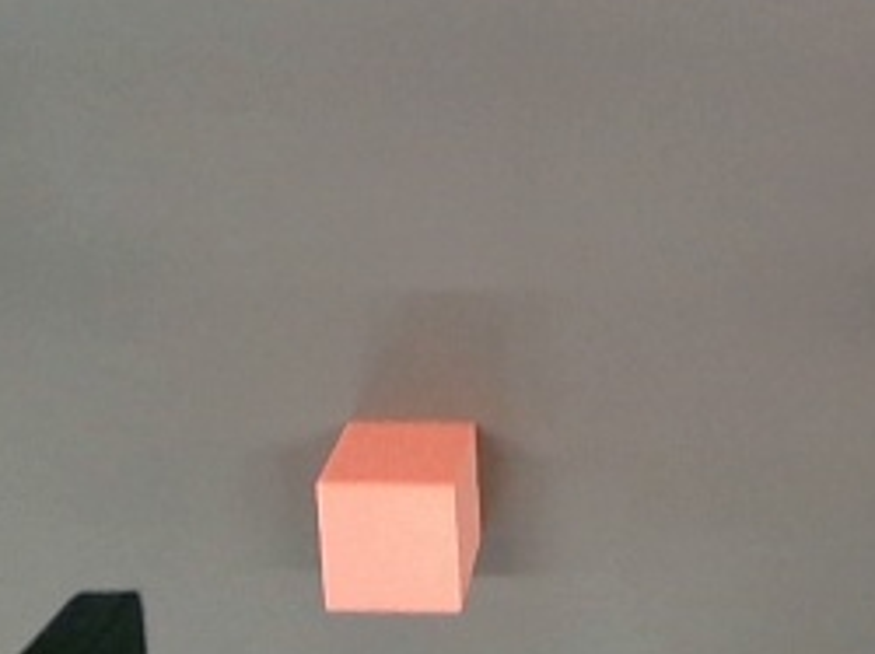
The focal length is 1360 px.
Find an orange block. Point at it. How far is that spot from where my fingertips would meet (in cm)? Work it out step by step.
Where the fingertips would meet: at (556, 627), depth ≈ 16.4 cm
Orange block: at (400, 487), depth ≈ 57.7 cm
Forward = object depth - fingertip depth = 57.7 - 16.4 = 41.3 cm
Right of the fingertips ≈ -9.4 cm
Down from the fingertips ≈ 9.1 cm
Straight-line distance = √(forward² + right² + down²) = √(41.3² + (-9.4)² + 9.1²) = 43.3 cm
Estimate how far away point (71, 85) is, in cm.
59.2
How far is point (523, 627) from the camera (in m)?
0.663
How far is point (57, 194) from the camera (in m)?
0.606
